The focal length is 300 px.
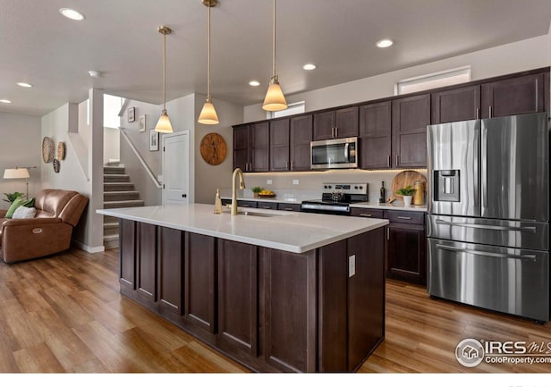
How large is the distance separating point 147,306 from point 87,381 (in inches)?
41.7

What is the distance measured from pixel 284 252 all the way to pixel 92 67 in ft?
12.7

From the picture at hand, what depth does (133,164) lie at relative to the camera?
687cm

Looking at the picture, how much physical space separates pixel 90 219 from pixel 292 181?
339 cm

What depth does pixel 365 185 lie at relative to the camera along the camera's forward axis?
4.36 m

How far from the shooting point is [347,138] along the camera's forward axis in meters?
4.18

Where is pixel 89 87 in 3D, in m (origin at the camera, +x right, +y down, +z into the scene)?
(-2.94, -1.69, 4.85)

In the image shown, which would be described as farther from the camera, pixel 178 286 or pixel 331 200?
pixel 331 200

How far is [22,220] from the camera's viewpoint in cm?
448

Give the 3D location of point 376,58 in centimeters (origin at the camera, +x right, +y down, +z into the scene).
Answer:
(123, -164, 368)

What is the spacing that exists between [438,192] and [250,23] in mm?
2484

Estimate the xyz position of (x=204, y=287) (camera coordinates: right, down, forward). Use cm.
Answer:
(-51, 68, 219)

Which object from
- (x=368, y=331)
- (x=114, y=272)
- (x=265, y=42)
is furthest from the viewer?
(x=114, y=272)

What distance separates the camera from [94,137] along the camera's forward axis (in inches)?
197

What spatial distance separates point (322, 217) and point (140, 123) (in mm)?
5517

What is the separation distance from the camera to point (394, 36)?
3.10 metres

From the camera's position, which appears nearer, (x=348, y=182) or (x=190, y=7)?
(x=190, y=7)

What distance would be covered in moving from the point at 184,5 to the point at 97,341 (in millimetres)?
2774

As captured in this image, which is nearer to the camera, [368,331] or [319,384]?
[319,384]

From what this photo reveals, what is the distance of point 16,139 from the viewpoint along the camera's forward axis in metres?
6.80

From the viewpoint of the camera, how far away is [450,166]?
9.59 ft

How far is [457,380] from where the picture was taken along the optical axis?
5.85 ft

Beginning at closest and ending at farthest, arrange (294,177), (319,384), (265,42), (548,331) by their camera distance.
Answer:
1. (319,384)
2. (548,331)
3. (265,42)
4. (294,177)
